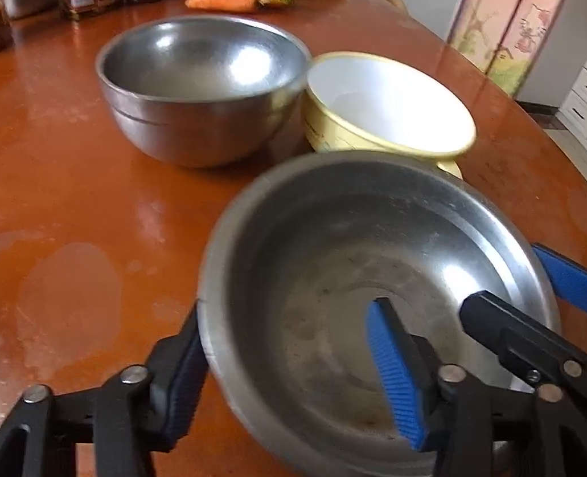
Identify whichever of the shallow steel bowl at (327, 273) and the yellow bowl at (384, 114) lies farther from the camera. the yellow bowl
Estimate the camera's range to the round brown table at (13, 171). ~17.2 centimeters
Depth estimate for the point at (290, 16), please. ~38.7 centimeters
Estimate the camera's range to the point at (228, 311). ~10.3 centimeters
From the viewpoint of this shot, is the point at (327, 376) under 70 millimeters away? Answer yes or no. no
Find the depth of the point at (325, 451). ~8.3 centimeters
